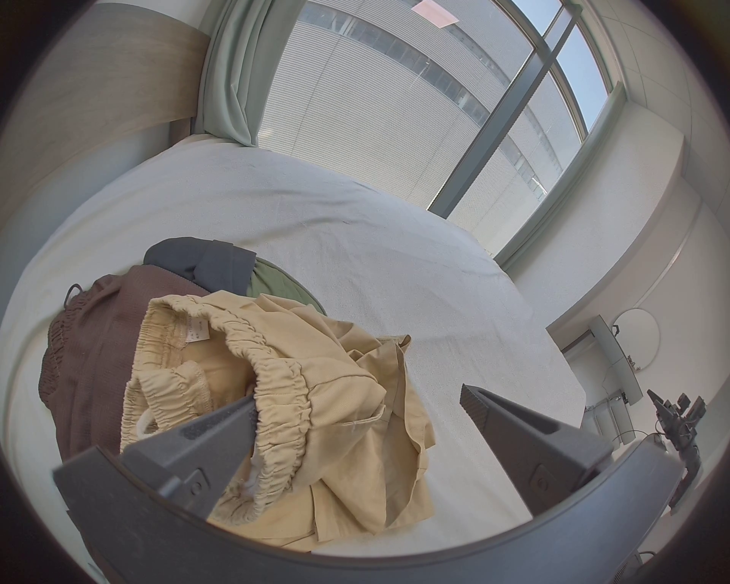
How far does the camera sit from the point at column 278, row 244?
roughly 0.346 meters
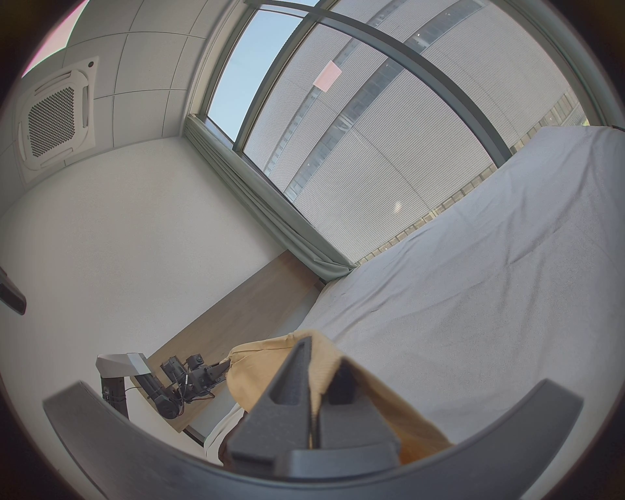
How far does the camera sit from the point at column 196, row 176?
roughly 1.435 meters
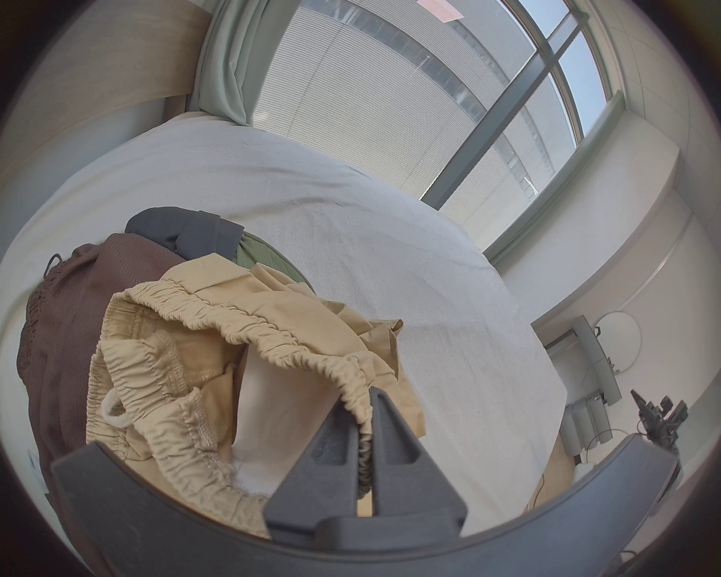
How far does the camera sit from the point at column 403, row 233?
roughly 0.618 meters
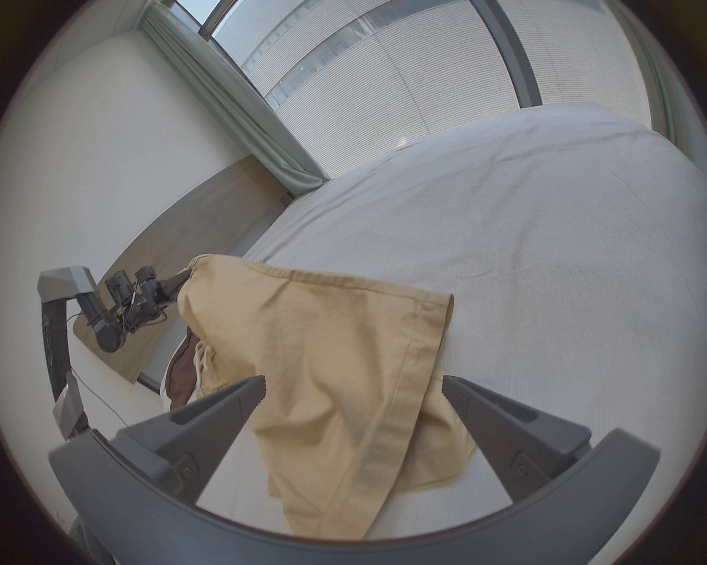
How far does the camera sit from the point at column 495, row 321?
roughly 0.135 meters
